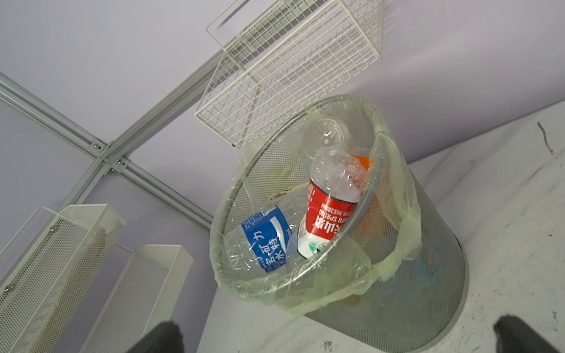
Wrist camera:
(1) What's the depth of the surface at (149, 96) in this frame in centimetres? A rough figure will do. Return JSON.
Solution: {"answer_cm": 72}
(2) Depth reading at the surface at (385, 195) in centimetres? A rough figure will do. Return JSON.
Solution: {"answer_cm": 31}
(3) What is the distance between the camera and the surface at (32, 79) in centimetres? A rough figure will do. Return JSON.
Solution: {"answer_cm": 77}
(4) Work out how far the surface at (548, 308) is from the camera's viewpoint. Measure in centimetres. A rough figure will do. Return JSON.
Solution: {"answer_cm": 37}
(5) the depth at the surface at (325, 337) in centimetres? A rough figure will do. Return JSON.
Solution: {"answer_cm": 60}
(6) Next: depth of the surface at (110, 123) minus depth of the surface at (559, 28). Measure in centimetres. A rough figure will do. Return JSON.
Solution: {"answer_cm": 40}
